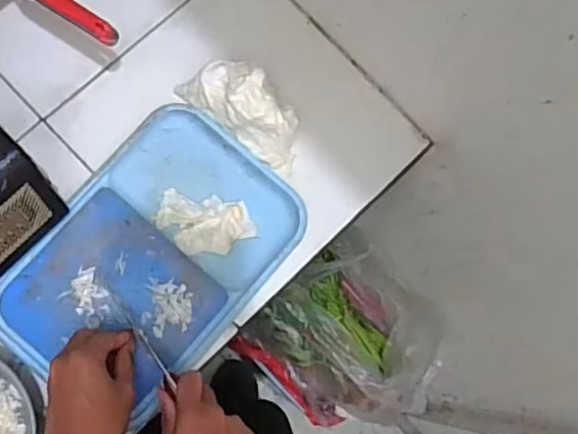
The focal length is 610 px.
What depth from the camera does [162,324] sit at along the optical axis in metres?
0.572

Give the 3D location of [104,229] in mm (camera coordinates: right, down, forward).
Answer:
(-182, 12, 575)

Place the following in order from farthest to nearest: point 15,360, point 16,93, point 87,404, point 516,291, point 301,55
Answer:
point 516,291
point 301,55
point 16,93
point 15,360
point 87,404

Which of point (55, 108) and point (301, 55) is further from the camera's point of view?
point (301, 55)

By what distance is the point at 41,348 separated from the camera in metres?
0.550

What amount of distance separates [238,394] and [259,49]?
0.921 metres

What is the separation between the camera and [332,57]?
70.3 centimetres

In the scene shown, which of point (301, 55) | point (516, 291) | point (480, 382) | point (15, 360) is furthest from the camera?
point (480, 382)

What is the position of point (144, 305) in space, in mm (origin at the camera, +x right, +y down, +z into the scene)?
(-141, 86, 571)

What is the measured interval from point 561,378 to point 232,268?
531 mm

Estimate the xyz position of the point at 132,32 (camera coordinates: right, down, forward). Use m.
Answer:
(-0.172, -0.201, 0.655)

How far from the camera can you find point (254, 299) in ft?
2.055

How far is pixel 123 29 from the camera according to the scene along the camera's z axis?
65.4cm

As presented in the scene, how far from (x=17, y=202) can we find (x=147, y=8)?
28.4cm

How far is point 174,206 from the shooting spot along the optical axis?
0.611m

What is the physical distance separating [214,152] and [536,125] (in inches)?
11.63

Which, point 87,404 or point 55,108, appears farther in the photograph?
point 55,108

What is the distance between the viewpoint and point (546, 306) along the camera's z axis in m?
0.826

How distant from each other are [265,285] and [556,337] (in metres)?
0.436

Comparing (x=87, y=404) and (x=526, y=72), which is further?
(x=526, y=72)

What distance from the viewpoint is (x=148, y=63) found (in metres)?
0.652

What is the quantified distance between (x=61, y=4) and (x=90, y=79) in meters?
0.104

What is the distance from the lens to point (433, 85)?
0.656m
